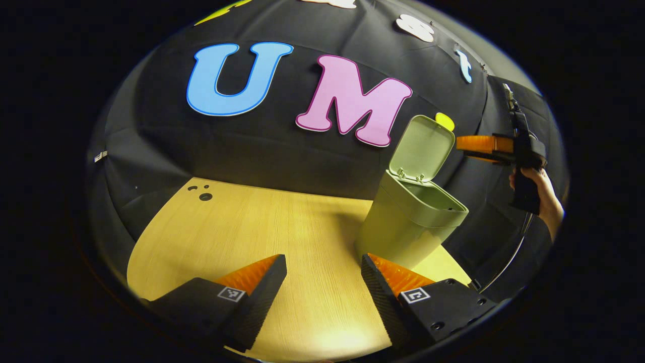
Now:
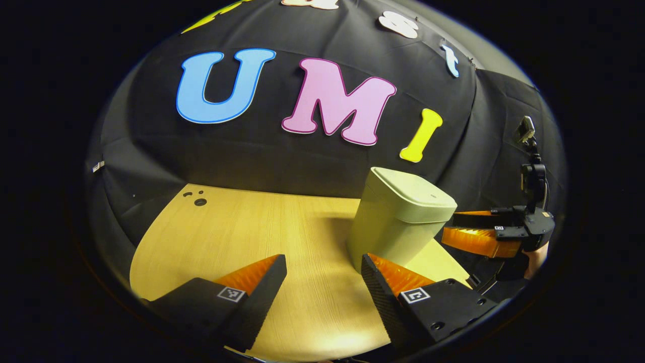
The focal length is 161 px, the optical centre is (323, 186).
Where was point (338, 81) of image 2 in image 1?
[356, 80]
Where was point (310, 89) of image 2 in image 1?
[327, 87]
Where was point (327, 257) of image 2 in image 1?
[335, 257]
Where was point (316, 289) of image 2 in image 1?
[323, 290]
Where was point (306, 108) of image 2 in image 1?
[321, 105]
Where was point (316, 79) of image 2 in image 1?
[333, 77]
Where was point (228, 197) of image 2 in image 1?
[234, 193]
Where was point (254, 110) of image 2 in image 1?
[267, 105]
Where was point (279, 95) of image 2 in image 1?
[295, 90]
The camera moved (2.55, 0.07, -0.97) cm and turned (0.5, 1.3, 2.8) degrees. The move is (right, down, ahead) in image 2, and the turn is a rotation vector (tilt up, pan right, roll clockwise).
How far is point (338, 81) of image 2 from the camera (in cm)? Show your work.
Match in image 1: (356, 80)
Lens distortion: too large to triangulate
Depth ≈ 41.8 cm
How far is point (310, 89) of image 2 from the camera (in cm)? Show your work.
Match in image 1: (327, 87)
Lens distortion: too large to triangulate
Depth ≈ 42.3 cm
